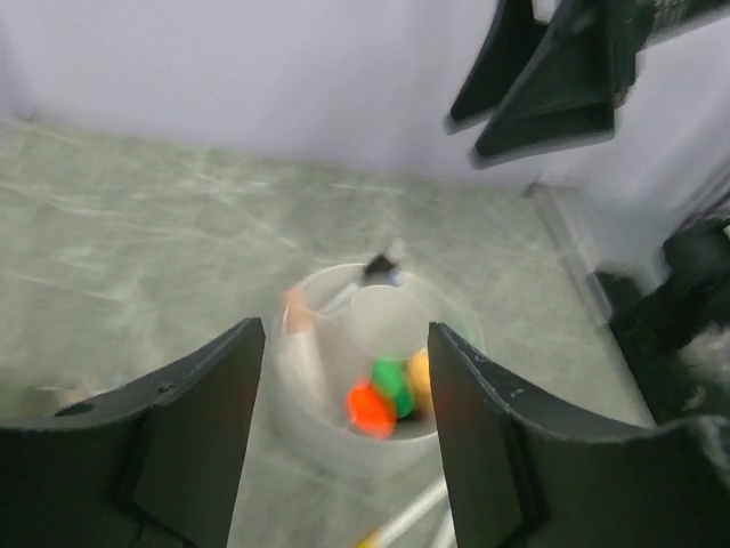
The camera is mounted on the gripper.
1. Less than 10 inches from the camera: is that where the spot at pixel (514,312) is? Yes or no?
no
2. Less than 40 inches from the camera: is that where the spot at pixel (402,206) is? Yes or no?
yes
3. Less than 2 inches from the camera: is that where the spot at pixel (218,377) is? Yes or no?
no
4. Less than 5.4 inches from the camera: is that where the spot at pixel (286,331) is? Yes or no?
no
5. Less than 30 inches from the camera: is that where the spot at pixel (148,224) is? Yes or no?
yes
